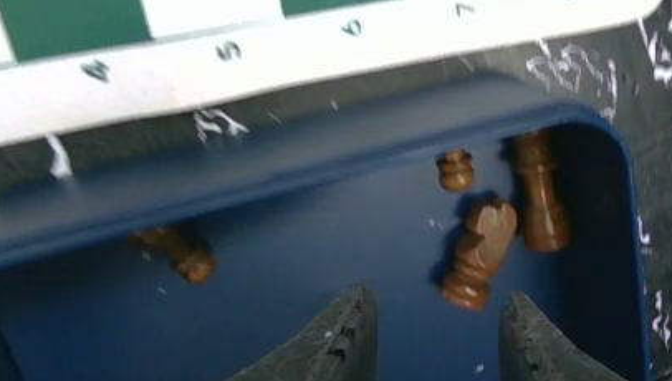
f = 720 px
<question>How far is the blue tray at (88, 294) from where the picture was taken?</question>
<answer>approximately 9.1 inches</answer>
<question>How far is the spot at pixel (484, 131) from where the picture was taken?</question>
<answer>approximately 6.9 inches</answer>
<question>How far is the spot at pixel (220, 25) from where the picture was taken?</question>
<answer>approximately 8.4 inches</answer>
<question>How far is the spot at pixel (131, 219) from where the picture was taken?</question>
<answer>approximately 6.7 inches</answer>
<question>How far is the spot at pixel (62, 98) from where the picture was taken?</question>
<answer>approximately 8.4 inches</answer>
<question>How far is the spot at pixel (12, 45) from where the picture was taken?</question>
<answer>approximately 8.2 inches</answer>
